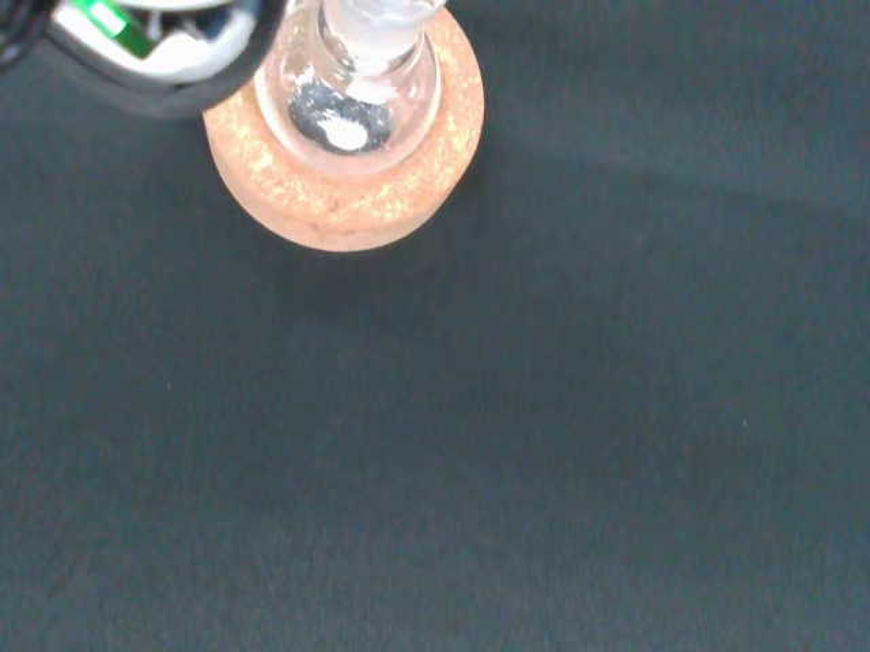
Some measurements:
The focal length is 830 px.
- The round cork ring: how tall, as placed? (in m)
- It stands 0.03 m high.
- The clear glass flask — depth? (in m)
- Looks like 0.21 m.
